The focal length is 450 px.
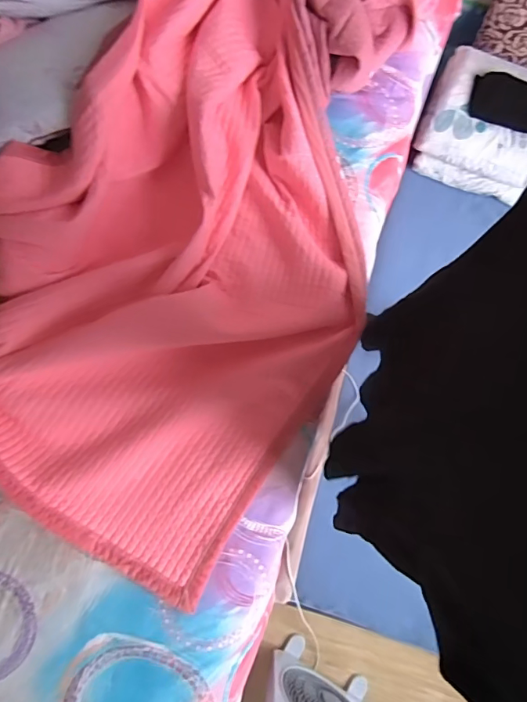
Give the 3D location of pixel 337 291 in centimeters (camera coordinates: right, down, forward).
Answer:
(17.1, -13.9, 100.2)

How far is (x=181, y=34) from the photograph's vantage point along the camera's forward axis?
3.333 feet

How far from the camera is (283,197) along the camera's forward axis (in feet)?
3.44

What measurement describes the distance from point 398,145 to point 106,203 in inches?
29.22

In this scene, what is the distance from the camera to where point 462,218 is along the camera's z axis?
1500 millimetres

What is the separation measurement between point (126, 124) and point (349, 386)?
970 mm

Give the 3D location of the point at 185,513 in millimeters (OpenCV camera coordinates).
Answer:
(-157, 325, 967)

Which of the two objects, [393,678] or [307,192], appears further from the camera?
[393,678]

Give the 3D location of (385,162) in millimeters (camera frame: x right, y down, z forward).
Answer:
(320, -496, 1107)

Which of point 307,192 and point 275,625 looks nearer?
point 307,192

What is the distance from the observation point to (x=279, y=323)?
1.00m

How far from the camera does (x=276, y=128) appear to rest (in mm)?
1061

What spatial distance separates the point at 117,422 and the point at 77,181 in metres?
0.51

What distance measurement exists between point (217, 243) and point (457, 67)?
108.1 centimetres

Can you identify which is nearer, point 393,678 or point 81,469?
point 81,469

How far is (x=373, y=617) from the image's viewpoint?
1415mm

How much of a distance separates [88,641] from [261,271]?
82.0cm

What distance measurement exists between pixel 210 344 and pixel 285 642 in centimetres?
99.9

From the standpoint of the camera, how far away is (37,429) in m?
0.98

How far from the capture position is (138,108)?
969 millimetres

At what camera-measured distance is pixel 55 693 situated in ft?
3.12
